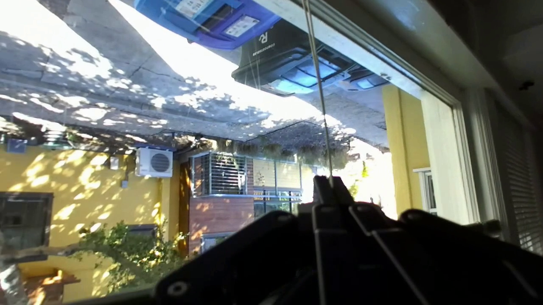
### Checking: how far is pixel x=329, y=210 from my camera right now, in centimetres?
12.6 centimetres

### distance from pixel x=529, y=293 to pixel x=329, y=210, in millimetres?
65 millimetres

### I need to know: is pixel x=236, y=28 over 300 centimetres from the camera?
no

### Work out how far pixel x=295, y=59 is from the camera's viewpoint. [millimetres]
1999 millimetres

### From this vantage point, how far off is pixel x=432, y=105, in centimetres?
95.9 centimetres

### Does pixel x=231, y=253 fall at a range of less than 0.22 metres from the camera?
yes

